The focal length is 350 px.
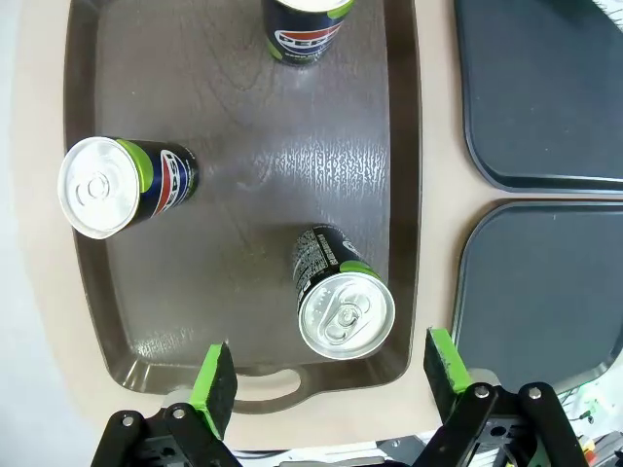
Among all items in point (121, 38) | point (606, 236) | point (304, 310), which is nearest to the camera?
point (304, 310)

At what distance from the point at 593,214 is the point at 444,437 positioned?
38.8 cm

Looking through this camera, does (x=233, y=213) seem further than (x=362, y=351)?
Yes

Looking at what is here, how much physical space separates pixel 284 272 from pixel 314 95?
14.8 cm

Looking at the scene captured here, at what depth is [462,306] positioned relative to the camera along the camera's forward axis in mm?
329

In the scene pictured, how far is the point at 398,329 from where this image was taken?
0.315 meters

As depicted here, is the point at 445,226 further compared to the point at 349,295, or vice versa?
the point at 445,226

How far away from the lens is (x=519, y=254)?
0.321 m

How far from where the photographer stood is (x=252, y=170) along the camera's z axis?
269 millimetres

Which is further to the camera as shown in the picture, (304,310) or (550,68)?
(550,68)

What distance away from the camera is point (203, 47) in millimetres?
235

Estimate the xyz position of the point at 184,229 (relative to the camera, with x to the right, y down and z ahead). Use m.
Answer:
(-0.111, -0.019, 0.276)

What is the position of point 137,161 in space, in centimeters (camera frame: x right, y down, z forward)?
(-8.9, -4.4, 15.4)

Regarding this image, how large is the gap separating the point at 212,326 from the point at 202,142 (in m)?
0.161

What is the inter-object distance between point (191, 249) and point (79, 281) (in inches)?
4.89

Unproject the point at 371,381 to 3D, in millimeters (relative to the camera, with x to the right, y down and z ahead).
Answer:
(51, 124, 318)

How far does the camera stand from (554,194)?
0.309 meters

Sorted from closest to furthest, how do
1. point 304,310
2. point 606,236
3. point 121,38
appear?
point 304,310, point 121,38, point 606,236

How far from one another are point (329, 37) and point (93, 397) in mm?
418

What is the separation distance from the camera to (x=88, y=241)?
10.06 inches

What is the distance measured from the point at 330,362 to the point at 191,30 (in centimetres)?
32.1

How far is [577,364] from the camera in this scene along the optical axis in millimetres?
390

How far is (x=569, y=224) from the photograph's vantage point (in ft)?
1.049
